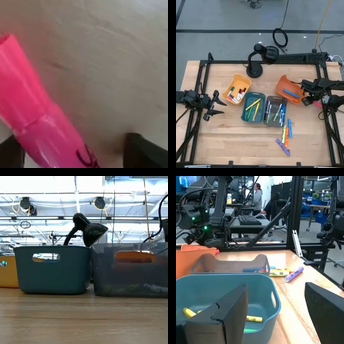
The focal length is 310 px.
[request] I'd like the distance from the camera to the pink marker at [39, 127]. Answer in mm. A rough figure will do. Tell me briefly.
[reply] 91 millimeters, roughly.
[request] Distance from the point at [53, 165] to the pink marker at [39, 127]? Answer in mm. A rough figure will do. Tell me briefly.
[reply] About 14 millimeters.
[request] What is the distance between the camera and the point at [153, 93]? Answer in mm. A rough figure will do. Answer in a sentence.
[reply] That's 107 millimeters.
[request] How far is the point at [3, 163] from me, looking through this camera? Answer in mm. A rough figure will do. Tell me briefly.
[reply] About 77 millimeters from the camera.
